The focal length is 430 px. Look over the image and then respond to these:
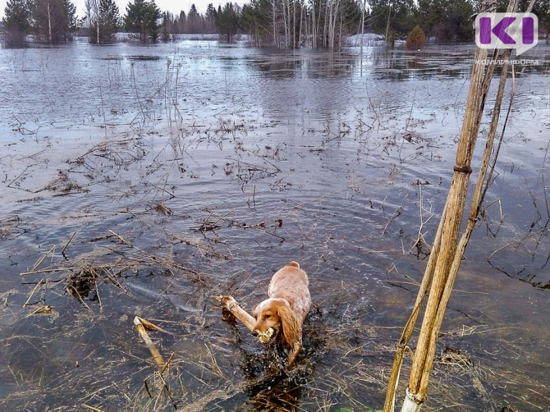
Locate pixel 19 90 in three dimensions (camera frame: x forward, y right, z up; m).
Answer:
(16.45, -9.69, 4.40)

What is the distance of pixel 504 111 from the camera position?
12.8 meters

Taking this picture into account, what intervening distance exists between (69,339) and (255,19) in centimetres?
5060

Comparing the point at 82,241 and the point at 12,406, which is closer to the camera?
the point at 12,406

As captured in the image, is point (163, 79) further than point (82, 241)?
Yes

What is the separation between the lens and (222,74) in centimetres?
2233

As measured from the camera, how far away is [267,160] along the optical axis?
884 centimetres

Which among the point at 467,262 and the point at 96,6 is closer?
the point at 467,262

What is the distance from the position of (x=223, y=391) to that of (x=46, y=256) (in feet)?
9.91

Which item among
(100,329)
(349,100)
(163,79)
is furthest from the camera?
(163,79)

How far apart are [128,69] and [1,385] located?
74.3ft

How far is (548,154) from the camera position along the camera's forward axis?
877cm

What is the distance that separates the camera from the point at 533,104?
14.1m

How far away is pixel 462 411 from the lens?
312 centimetres

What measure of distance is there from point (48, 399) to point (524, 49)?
144 inches

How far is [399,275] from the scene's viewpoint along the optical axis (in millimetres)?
4906

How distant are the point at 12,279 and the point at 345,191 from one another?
4.84 metres

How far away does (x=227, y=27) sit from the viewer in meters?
57.4

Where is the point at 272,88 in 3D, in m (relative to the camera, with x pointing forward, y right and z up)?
(17.92, -0.10, 4.87)

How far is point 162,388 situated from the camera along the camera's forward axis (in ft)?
10.9

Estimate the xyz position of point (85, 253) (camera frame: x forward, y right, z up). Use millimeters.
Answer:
(5223, -2282, -567)

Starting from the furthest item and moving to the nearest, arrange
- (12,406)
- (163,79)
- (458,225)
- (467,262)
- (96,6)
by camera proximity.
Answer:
1. (96,6)
2. (163,79)
3. (467,262)
4. (12,406)
5. (458,225)

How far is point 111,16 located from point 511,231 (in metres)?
62.8
